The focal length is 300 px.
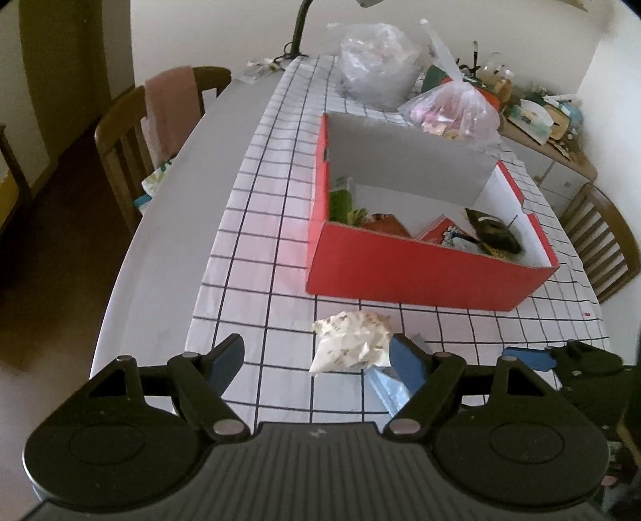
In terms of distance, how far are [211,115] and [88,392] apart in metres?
0.596

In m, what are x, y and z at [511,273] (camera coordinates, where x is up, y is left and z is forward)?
(-0.006, -0.198, 0.260)

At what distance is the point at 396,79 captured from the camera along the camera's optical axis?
58.5 cm

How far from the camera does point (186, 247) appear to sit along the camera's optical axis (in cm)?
32.8

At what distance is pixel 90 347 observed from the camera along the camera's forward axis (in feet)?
3.010

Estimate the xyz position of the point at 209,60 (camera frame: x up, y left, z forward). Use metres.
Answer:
(0.745, 0.389, 0.845)

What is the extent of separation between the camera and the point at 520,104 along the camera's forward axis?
2.568 feet

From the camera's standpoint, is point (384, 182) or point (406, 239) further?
point (384, 182)

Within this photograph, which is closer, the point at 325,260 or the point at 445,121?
the point at 325,260

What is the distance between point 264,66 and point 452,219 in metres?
0.688

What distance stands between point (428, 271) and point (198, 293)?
0.231 m

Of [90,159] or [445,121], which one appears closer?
[445,121]

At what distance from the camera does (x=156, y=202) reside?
14.33 inches

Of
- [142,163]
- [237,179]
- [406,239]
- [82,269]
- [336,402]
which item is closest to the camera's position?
[406,239]

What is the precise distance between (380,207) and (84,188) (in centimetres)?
186.4

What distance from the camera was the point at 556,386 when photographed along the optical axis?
11.30 inches

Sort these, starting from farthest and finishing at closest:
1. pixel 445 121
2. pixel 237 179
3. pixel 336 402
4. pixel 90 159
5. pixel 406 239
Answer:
pixel 90 159 > pixel 445 121 > pixel 237 179 > pixel 336 402 > pixel 406 239

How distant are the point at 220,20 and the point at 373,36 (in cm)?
56.9

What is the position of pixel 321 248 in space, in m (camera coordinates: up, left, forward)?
(0.015, -0.004, 0.253)

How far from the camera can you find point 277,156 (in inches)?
17.97

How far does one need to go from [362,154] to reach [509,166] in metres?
0.503

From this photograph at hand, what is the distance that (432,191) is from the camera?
447mm

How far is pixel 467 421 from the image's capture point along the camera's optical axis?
0.057 metres
